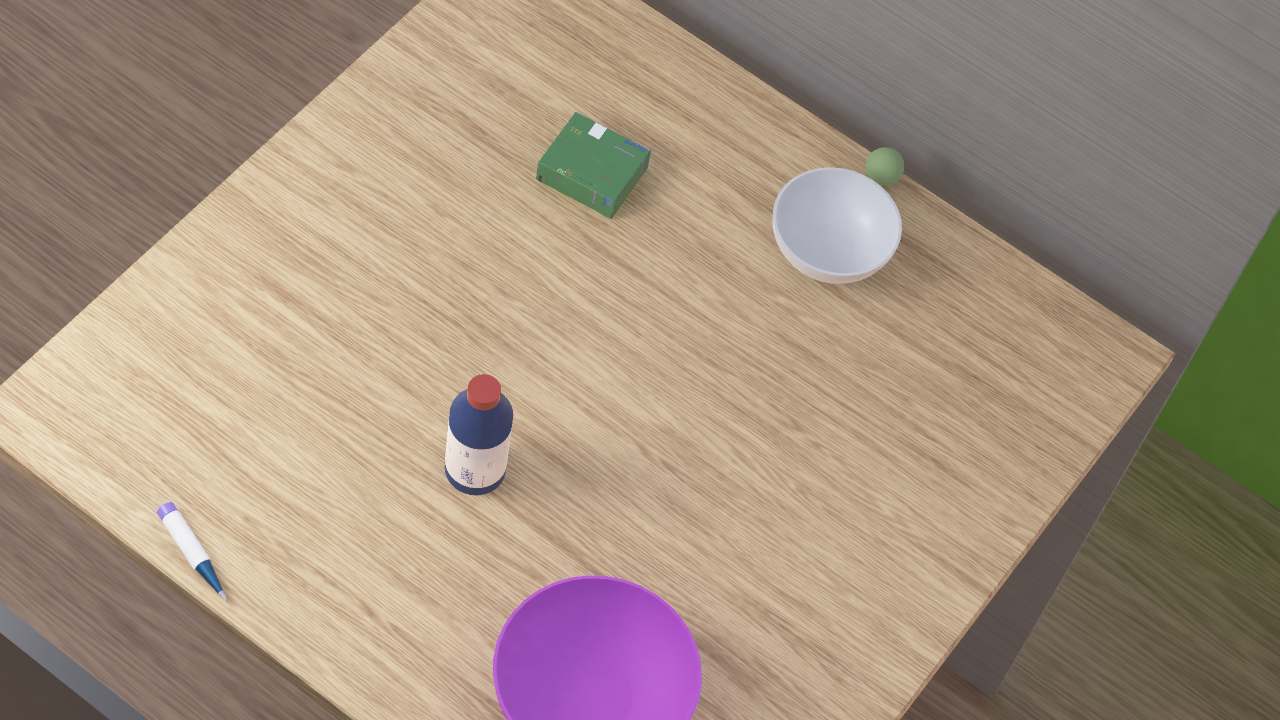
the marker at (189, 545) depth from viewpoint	2.25 m.
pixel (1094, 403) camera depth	2.46 m.
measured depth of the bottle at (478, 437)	2.24 m.
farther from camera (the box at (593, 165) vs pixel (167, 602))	Pixel (167, 602).
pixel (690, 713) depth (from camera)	2.18 m.
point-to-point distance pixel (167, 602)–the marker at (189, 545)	1.05 m.
